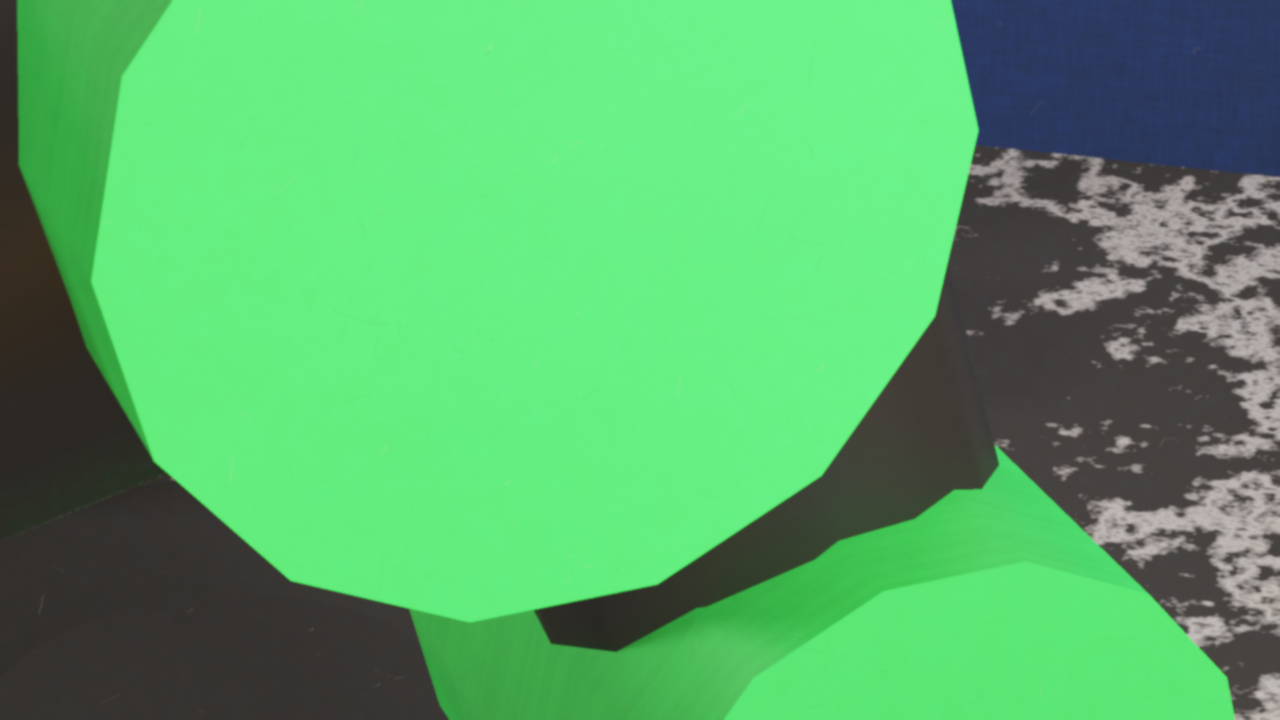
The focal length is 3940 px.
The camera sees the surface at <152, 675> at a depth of 98 cm.
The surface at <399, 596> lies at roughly 45 cm from the camera.
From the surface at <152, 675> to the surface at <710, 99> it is 56 cm.
